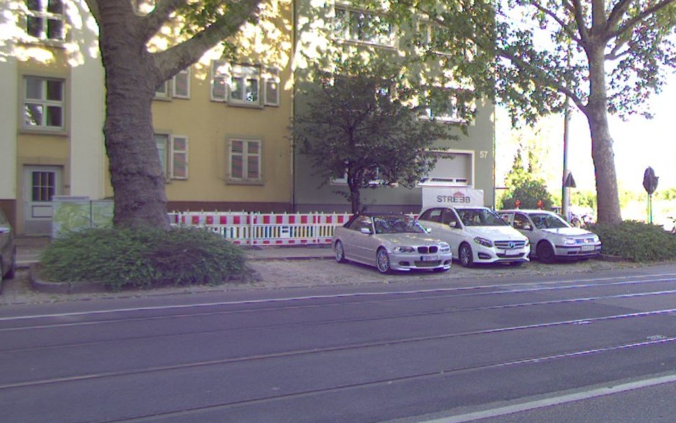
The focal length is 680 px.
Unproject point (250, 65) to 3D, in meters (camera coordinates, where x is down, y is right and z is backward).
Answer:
(-5.64, -3.40, -28.45)

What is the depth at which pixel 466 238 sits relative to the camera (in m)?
17.3

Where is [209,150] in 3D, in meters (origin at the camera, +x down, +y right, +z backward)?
(-2.29, -4.79, -27.62)

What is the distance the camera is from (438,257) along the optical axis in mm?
15905

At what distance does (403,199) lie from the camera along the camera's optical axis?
3031 cm

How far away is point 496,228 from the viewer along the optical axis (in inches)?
683

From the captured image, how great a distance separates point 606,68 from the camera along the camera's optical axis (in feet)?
81.9

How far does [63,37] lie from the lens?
25554 mm

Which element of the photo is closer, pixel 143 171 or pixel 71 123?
pixel 143 171

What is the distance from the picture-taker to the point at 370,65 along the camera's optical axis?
27.5 meters

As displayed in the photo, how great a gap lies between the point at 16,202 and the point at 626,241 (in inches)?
785

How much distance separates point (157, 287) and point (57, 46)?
15.2m

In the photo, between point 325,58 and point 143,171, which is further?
point 325,58

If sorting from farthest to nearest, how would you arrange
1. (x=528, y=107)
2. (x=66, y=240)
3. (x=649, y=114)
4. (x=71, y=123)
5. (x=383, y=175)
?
(x=383, y=175)
(x=71, y=123)
(x=649, y=114)
(x=528, y=107)
(x=66, y=240)

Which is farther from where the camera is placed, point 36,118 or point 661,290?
point 36,118

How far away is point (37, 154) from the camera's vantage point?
25296 millimetres

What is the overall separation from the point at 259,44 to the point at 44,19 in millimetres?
7810

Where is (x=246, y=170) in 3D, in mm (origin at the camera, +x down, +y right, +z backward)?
(-1577, -3491, -28178)

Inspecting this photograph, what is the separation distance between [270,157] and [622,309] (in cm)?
2117

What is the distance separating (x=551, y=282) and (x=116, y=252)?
26.7 feet

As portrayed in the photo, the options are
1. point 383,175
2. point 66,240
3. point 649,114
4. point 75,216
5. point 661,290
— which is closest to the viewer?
point 661,290

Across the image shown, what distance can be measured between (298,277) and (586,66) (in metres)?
13.2

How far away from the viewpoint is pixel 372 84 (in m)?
30.1
